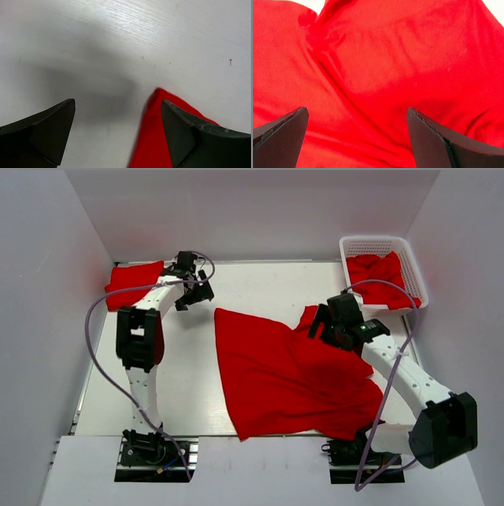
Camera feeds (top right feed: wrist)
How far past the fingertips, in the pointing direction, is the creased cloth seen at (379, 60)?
roughly 11.8 centimeters

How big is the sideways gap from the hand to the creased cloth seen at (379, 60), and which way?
2.6 centimeters to the right

